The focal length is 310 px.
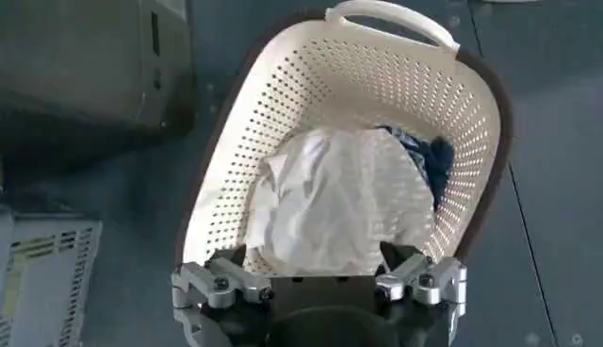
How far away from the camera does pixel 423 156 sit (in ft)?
1.450

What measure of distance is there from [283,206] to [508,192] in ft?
1.132

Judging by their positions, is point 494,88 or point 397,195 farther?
point 397,195

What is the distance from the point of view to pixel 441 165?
429 mm

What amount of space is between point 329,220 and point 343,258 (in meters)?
0.059

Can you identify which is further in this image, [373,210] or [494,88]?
[373,210]

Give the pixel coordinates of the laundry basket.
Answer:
(284, 95)

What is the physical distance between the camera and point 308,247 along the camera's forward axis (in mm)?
465

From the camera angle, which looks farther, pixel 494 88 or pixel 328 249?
pixel 328 249

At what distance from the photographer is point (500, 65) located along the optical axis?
48.0 cm

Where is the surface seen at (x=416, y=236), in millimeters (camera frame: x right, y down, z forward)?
(154, 79, 416)

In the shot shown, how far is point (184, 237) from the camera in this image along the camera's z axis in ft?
1.291

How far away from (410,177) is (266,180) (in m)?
0.208

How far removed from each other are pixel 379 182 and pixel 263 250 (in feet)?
0.658

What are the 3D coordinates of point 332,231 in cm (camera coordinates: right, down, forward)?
(4.3, 7.9, 45.4)

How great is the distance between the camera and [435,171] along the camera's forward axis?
43.4 cm

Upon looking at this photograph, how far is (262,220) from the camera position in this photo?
474 mm

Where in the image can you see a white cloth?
(330, 204)

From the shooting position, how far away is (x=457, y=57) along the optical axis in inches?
11.88
